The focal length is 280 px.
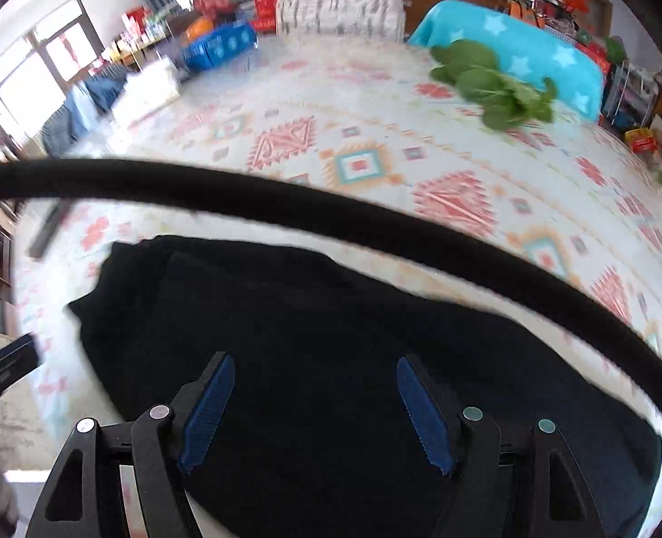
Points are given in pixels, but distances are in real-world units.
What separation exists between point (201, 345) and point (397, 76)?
1.414 feet

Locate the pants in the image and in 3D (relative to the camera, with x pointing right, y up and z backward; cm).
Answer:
(319, 332), at (-0.7, -3.8, -16.4)

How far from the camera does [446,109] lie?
28.8 cm

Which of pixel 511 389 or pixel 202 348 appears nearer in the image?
pixel 511 389

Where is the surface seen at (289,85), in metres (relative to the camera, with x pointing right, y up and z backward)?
(-0.057, 0.275, -0.347)

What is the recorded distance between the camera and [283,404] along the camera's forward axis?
0.149m

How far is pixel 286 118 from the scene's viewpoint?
11.67 inches

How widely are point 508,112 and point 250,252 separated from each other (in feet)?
1.189

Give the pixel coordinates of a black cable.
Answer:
(319, 215)

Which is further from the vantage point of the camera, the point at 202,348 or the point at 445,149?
the point at 445,149

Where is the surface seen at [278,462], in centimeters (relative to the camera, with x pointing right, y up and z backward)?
(-2.9, -11.4, -13.3)

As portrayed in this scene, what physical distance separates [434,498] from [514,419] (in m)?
0.064

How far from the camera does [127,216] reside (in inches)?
9.95

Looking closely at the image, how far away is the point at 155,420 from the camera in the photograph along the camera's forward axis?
0.057 meters

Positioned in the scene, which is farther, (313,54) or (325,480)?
(313,54)

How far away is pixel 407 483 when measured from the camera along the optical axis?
0.115m

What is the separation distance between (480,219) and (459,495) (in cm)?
21.2

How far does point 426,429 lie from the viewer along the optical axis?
0.241ft

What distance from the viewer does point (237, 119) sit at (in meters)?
0.313
